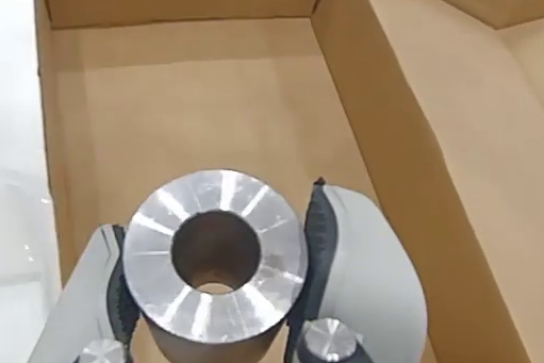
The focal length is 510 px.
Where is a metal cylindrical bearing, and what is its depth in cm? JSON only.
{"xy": [187, 235], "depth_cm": 11.5}
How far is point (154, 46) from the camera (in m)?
0.378
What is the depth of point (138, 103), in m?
0.354
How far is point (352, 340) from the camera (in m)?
0.089
